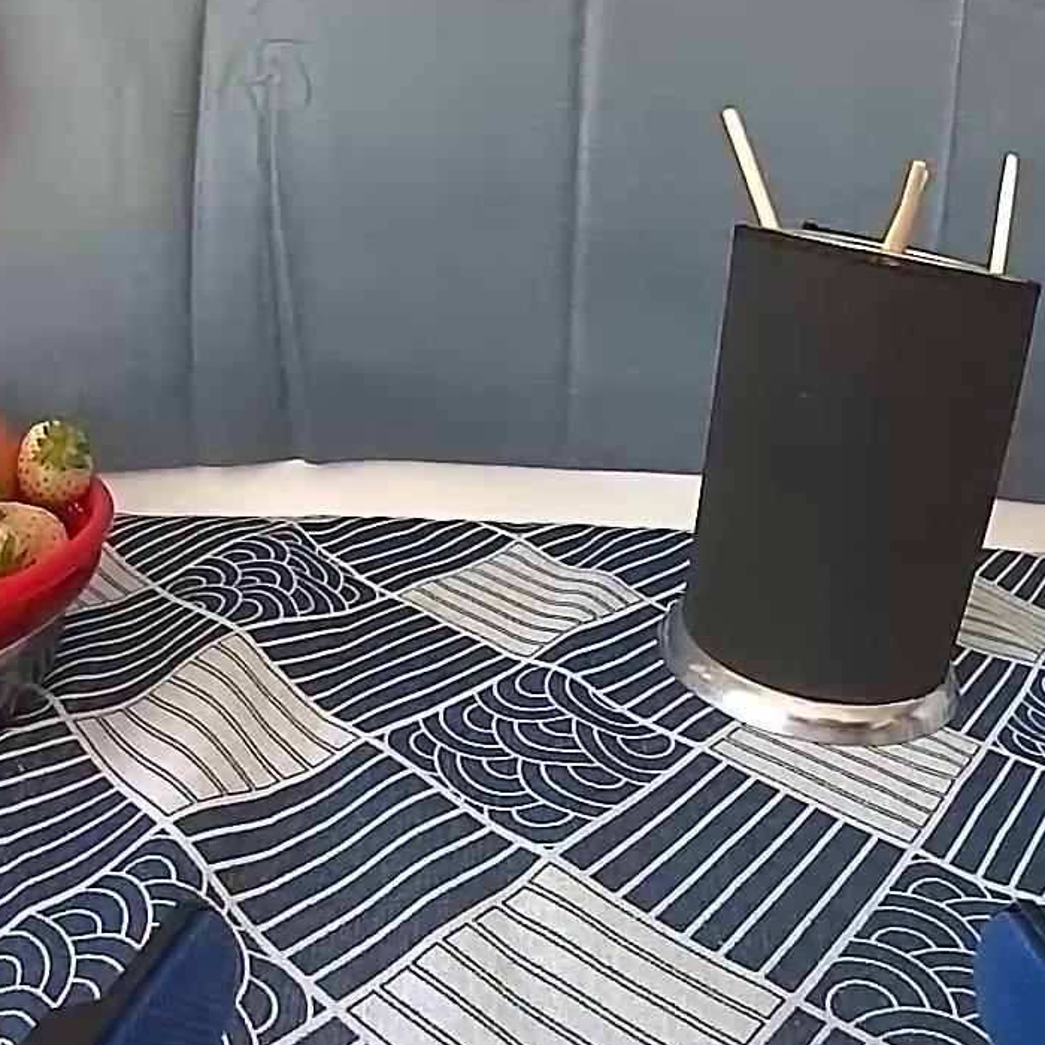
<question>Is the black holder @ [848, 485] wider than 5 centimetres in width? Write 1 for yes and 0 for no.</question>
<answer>1</answer>
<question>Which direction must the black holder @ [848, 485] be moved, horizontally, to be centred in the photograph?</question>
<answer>left</answer>
